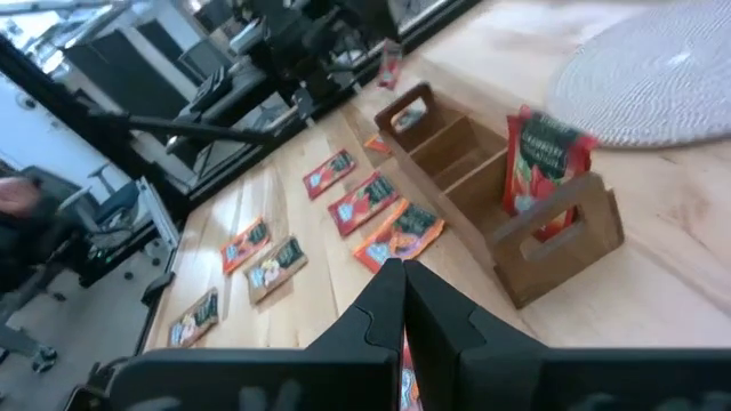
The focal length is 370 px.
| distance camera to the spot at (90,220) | 293.9 centimeters |
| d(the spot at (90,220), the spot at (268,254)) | 325.3 centimeters |
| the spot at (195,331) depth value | 41.8 centimeters |
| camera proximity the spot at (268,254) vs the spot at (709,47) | the spot at (709,47) |
